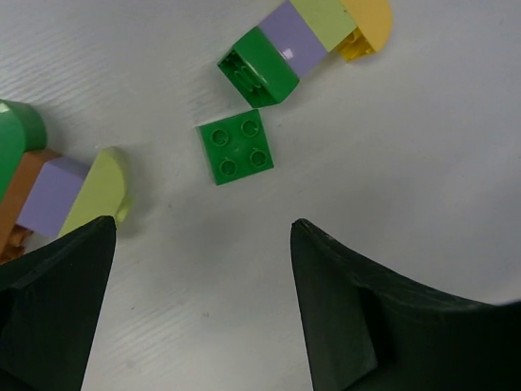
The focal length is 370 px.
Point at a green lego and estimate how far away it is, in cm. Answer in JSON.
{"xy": [234, 139], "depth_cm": 18.5}
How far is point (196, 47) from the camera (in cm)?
19.3
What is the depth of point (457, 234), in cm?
23.3
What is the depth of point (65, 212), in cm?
16.7
